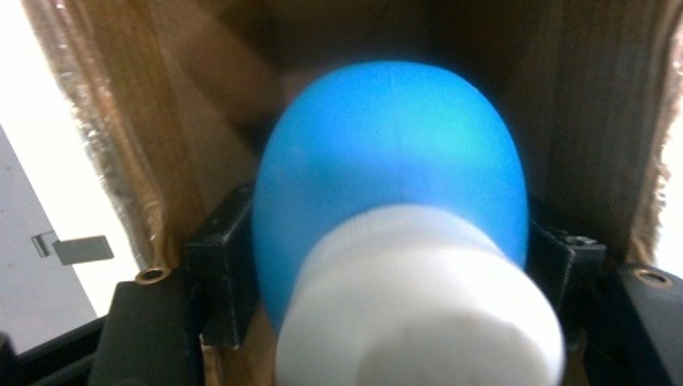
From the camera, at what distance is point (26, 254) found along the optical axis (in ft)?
1.008

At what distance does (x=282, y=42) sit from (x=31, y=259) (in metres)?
0.303

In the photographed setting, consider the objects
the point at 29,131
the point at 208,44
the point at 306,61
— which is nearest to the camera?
the point at 208,44

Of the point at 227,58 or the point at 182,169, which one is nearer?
the point at 182,169

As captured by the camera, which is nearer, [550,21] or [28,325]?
[550,21]

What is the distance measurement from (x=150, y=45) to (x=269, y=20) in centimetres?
13.7

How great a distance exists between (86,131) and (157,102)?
0.024 metres

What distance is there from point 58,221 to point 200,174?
0.269 m

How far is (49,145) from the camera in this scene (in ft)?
0.818

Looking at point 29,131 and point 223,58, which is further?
point 29,131

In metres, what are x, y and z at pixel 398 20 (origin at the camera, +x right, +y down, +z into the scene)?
(0.032, -0.097, 0.195)

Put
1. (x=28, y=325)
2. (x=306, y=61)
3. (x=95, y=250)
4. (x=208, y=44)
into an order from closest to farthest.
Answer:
1. (x=208, y=44)
2. (x=306, y=61)
3. (x=95, y=250)
4. (x=28, y=325)

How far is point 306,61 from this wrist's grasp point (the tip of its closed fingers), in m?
0.127

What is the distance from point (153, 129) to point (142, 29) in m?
0.019

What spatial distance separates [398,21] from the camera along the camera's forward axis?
195 millimetres

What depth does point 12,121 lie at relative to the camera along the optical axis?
0.802 ft

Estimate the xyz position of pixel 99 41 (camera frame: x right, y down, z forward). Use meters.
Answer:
(-0.042, -0.026, 0.059)

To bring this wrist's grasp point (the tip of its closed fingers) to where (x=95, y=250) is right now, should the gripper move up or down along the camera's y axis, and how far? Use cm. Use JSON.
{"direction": "down", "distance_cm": 3.8}

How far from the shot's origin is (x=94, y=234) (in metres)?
0.274

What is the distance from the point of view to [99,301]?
298mm

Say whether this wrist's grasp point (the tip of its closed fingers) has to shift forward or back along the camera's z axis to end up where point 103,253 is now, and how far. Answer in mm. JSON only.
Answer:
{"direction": "forward", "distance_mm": 166}

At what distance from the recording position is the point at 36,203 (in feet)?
0.954

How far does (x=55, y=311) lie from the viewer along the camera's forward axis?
1.083 ft

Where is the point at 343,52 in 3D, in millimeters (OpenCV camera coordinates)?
(1, -82, 202)

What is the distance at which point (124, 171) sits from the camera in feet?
0.198

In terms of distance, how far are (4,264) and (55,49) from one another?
374mm

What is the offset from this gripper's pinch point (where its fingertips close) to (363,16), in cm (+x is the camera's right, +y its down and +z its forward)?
(0.2, -10.6, 8.1)
